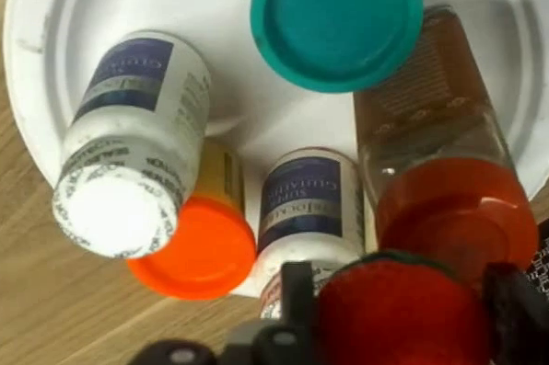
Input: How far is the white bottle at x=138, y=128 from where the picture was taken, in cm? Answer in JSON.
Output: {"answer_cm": 21.2}
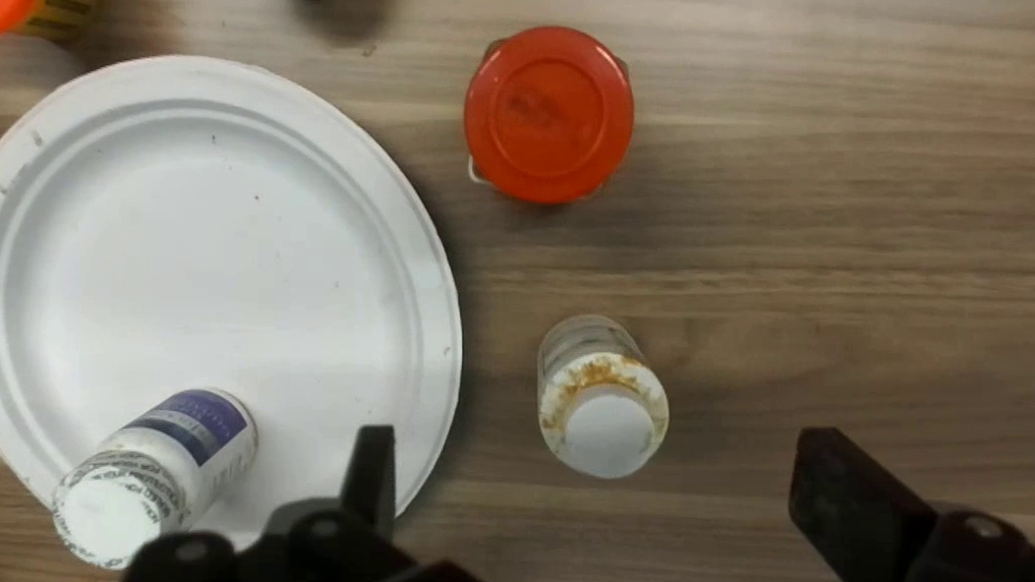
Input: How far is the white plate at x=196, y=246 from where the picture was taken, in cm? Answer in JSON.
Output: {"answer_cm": 31.5}
